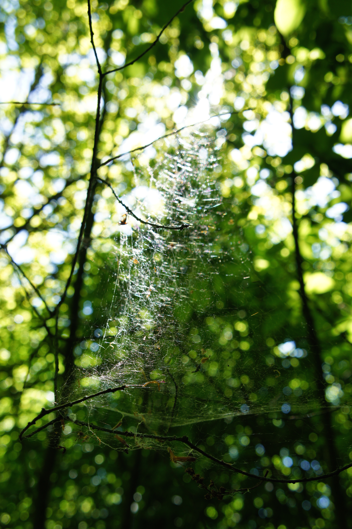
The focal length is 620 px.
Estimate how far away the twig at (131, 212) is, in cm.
63.0
